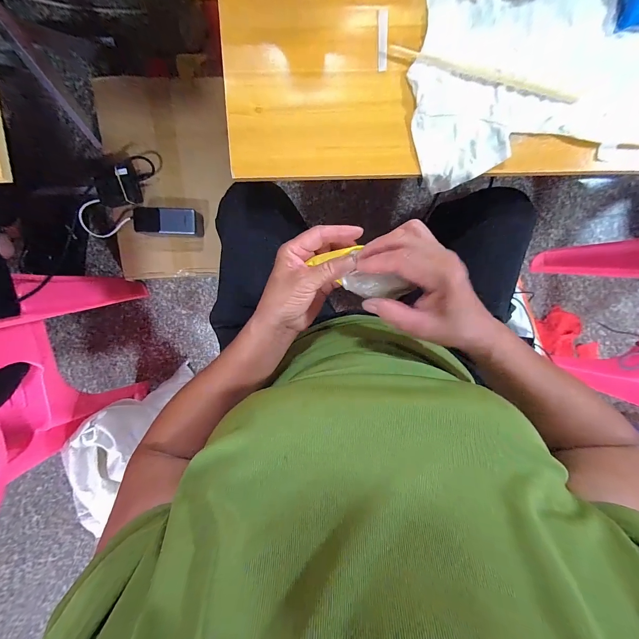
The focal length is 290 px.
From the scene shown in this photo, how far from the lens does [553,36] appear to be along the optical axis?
329 mm

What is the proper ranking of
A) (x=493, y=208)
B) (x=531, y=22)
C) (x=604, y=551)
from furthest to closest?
(x=493, y=208) > (x=531, y=22) > (x=604, y=551)

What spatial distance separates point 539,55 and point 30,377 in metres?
0.945

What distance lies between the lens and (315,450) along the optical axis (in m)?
0.192

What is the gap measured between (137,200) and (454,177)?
2.125ft

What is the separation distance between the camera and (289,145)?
35.9cm

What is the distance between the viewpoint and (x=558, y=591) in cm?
14.1

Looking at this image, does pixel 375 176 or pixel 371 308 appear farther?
pixel 375 176

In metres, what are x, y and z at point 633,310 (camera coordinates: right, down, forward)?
(0.959, -0.029, 0.883)

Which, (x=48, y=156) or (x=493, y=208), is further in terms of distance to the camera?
(x=48, y=156)

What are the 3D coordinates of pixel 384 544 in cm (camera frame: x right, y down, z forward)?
(3.5, 12.2, 15.6)

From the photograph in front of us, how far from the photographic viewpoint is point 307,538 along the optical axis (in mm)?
161

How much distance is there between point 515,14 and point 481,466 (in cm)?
48.0

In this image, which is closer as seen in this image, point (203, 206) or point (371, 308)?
point (371, 308)

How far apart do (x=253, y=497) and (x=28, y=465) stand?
0.704 metres

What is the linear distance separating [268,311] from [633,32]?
52.3 centimetres

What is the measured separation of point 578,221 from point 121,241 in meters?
1.239

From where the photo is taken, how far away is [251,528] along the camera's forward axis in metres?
0.166

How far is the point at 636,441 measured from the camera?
0.263 meters

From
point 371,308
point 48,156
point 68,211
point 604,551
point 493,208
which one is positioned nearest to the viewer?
point 604,551

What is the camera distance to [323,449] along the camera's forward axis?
19.2 cm

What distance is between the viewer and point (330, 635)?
13.0 centimetres

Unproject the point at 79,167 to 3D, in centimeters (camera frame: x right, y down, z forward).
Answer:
(-55.4, -35.1, 66.8)
